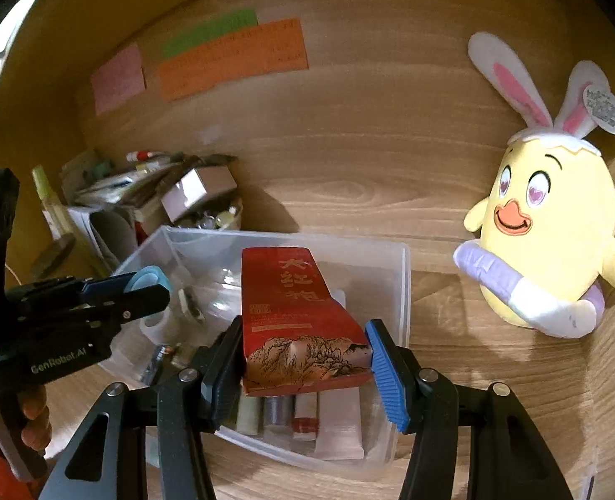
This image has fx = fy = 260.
<question>Estimate the camera's range to pixel (x=272, y=81). (Unit: inches)</question>
<answer>9.5 inches</answer>
<question>What's the depth of pixel (x=200, y=166) in this frame, in inches?</question>
<answer>10.7 inches</answer>
<question>Is pixel (x=150, y=410) out past 4 inches from the camera? Reply YES or NO.</question>
<answer>NO</answer>
<question>Need the camera-distance difference: pixel (x=444, y=252) minus pixel (x=494, y=83). (Unit: inches)</question>
<answer>4.7 inches</answer>
<question>Pixel (x=262, y=371) and pixel (x=437, y=200): which is further from the camera?</question>
<answer>pixel (x=437, y=200)</answer>
<question>Pixel (x=150, y=410) from pixel (x=494, y=83), distance, in inches?</question>
<answer>13.2 inches</answer>
<question>Compute the norm of the vector from pixel (x=200, y=166) to pixel (x=437, y=200). (Unit: inches)</question>
<answer>11.1 inches</answer>
